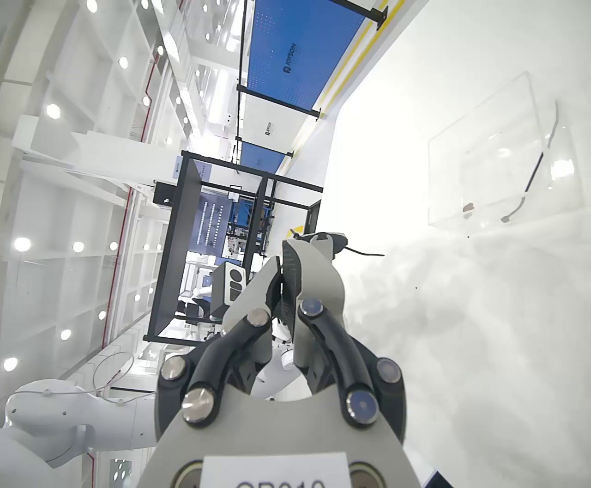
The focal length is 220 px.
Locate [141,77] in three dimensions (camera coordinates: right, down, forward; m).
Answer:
(-2.441, -2.914, 3.522)

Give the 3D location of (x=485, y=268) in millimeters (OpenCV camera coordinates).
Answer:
(180, 18, 189)

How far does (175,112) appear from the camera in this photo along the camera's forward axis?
4.575 metres

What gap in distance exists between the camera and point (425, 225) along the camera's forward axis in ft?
0.862

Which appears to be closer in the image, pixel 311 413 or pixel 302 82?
pixel 311 413

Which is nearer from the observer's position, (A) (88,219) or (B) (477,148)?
(B) (477,148)

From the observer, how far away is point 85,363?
356.9 centimetres

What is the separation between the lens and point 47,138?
85.61 inches

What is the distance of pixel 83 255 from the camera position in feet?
10.990

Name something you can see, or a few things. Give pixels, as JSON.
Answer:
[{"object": "loose tie", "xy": [535, 173]}, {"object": "clear box", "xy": [480, 108]}]

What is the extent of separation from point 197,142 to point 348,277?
5.911m

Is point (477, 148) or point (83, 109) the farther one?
point (83, 109)

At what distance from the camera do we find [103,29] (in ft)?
8.196

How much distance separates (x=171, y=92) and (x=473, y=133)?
226.42 inches

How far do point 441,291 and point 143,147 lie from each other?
10.258ft

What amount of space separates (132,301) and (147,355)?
122.8 cm

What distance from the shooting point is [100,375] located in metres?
3.647

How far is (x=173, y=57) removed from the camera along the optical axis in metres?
3.732
